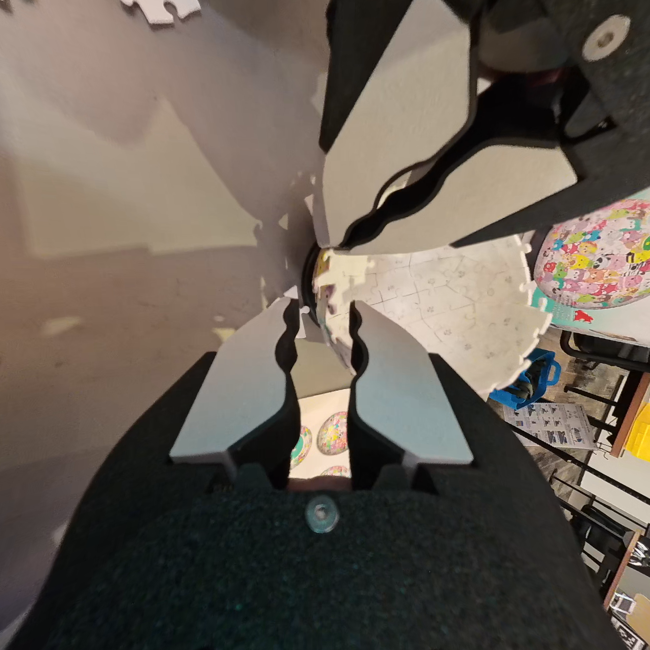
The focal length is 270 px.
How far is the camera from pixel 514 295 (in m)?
0.175

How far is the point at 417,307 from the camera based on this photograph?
228 mm

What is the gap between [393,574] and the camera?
42 millimetres

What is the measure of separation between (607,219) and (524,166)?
33.9 cm

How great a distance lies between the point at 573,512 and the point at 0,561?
450.8 centimetres

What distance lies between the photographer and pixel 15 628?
6.05 inches

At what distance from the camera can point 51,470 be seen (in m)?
0.145

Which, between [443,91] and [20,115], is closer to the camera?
[443,91]

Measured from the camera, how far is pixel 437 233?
103 millimetres

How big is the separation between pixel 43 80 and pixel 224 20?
0.289 feet

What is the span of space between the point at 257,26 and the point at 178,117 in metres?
0.068

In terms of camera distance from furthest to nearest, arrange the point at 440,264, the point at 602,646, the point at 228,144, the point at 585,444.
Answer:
the point at 585,444
the point at 440,264
the point at 228,144
the point at 602,646

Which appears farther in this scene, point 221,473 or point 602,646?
point 221,473

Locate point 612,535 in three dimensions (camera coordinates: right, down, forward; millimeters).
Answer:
(2900, 2122, 2750)

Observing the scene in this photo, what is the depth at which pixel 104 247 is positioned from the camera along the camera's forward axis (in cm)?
13.5

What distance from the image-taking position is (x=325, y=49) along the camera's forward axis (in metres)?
0.168

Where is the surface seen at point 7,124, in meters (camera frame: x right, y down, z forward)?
(-0.127, -0.080, 0.109)

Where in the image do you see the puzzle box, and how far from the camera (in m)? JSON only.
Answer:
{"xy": [598, 263], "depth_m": 0.296}
